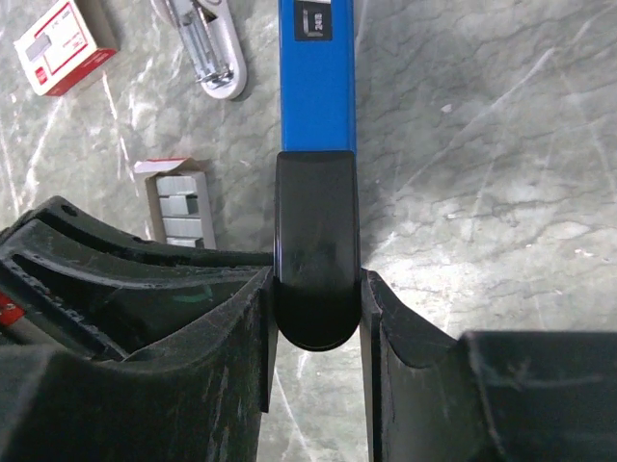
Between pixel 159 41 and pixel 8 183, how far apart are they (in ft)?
0.681

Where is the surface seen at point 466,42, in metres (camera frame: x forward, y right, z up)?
(0.175, 0.068, 0.081)

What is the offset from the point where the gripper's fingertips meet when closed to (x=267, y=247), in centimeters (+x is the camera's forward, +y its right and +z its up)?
(10.5, -2.9, 0.8)

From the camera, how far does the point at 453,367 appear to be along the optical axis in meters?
0.041

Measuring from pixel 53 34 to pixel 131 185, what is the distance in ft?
0.331

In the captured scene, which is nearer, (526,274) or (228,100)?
(526,274)

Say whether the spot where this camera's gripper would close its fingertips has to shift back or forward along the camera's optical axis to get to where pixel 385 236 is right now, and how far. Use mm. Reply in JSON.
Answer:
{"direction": "forward", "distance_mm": 67}

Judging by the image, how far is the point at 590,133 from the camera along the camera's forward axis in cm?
16.2

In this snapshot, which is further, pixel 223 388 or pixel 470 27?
pixel 470 27

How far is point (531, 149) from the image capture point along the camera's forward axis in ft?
0.570

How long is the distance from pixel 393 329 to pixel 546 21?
0.148 m

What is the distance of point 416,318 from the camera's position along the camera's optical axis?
0.316ft

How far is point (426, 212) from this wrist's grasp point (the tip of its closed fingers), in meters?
0.080

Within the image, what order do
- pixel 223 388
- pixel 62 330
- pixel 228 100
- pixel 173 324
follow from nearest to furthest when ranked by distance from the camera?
pixel 223 388, pixel 62 330, pixel 173 324, pixel 228 100

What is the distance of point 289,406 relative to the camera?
0.281 metres

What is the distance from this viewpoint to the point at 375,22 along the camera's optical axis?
0.191 m

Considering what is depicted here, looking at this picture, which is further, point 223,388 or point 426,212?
point 426,212

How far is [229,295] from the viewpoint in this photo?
7.36 inches

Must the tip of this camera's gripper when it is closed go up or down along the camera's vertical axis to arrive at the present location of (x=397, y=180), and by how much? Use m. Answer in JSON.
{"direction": "up", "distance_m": 0.043}

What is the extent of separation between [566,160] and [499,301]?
0.072 meters

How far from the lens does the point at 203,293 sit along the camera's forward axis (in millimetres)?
182

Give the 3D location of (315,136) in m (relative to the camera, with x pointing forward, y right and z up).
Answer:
(0.137, 0.003, 0.031)

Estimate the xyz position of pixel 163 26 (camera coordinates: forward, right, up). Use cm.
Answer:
(24.7, -8.4, 11.9)

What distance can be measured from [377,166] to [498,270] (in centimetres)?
7.8

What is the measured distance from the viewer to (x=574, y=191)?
0.558 feet

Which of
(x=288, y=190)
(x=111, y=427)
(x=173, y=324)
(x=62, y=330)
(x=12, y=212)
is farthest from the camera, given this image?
(x=12, y=212)

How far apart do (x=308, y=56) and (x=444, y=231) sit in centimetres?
10.9
